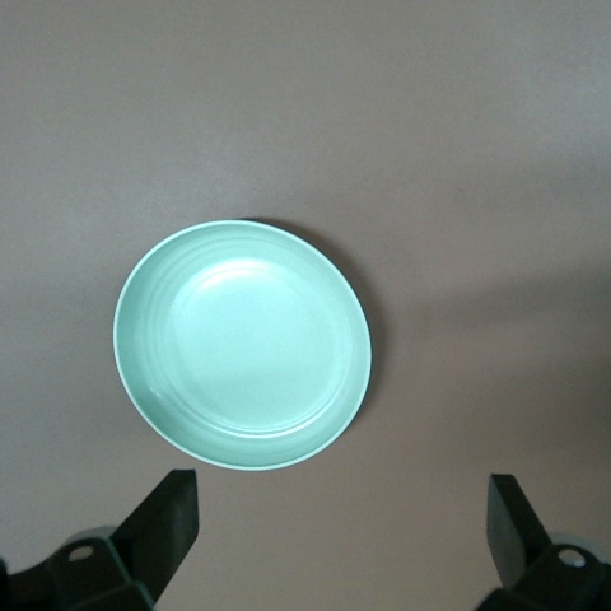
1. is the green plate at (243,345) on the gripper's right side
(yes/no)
no
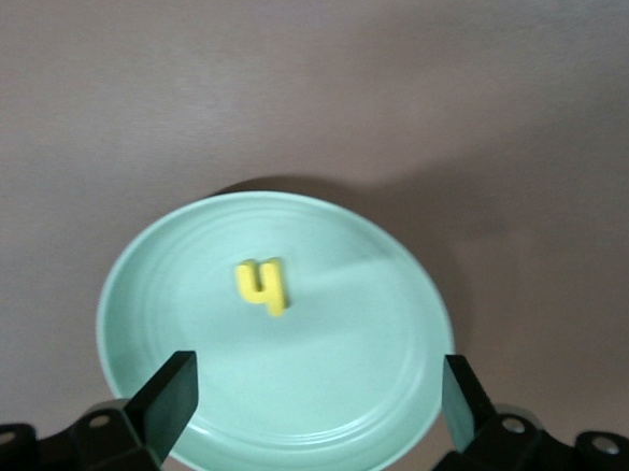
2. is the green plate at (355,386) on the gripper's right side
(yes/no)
yes
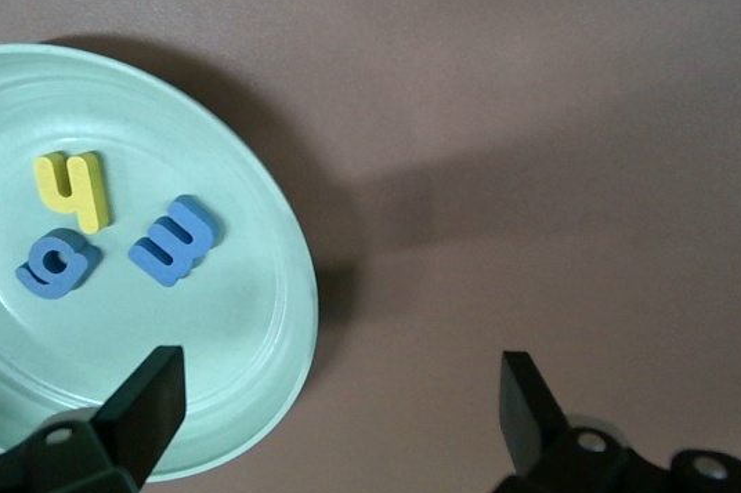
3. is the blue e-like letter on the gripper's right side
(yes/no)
no
